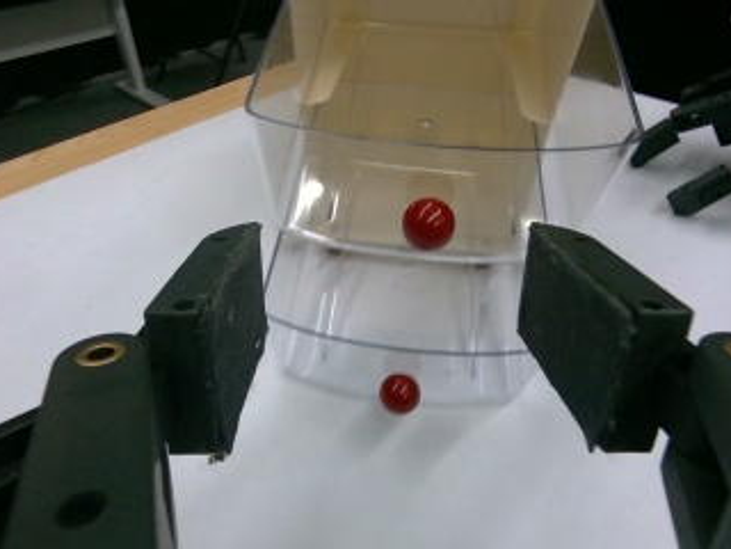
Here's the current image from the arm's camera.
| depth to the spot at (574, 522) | 202 mm |
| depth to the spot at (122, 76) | 2046 mm |
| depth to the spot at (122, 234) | 329 mm |
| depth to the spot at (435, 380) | 250 mm |
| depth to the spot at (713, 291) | 307 mm |
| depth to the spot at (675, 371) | 75 mm |
